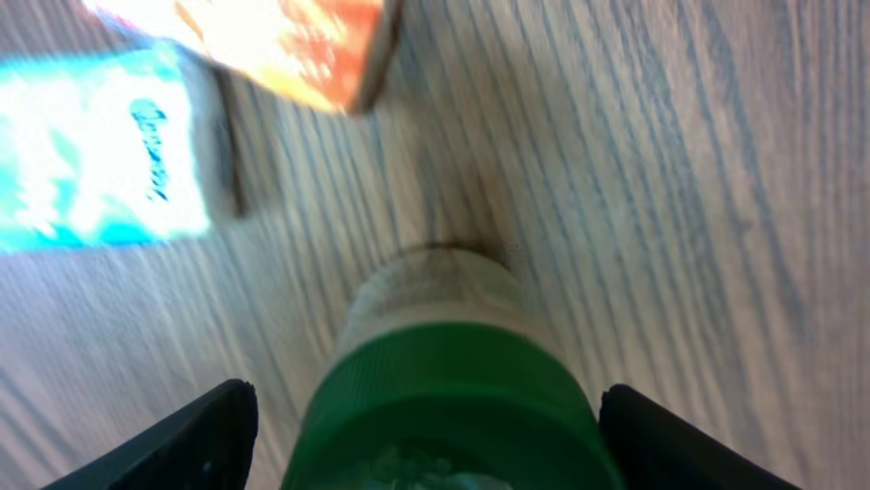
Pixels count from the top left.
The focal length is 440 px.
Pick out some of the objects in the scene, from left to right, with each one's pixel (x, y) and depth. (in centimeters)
1. light blue packet: [113, 149]; 11.7 cm
2. orange packet: [324, 55]; 11.1 cm

